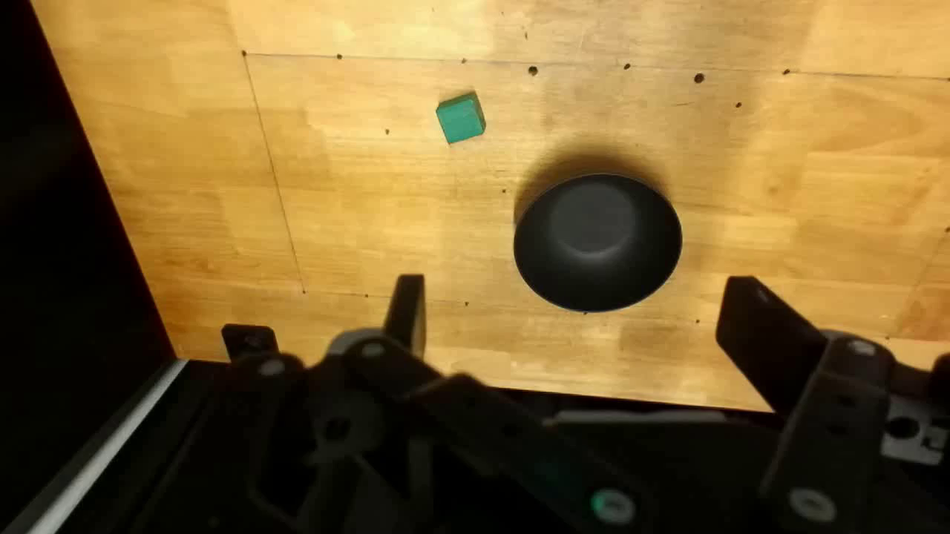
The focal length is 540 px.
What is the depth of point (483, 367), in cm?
63.7
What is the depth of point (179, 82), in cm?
48.2
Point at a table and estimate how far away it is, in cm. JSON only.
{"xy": [816, 185], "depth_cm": 46.7}
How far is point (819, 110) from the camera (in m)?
0.43
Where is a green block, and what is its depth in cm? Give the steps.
Location: (462, 119)
Edges: (453, 96), (468, 138)
Span in the image = sqrt((468 - 453)**2 + (138 - 96)**2) = 45 px
Physical span ~ 3.6 cm
Depth = focal length * physical span / span in the image = 540 * 3.6 / 45 = 43.2 cm
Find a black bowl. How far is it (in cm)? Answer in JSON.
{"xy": [598, 245], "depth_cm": 51.8}
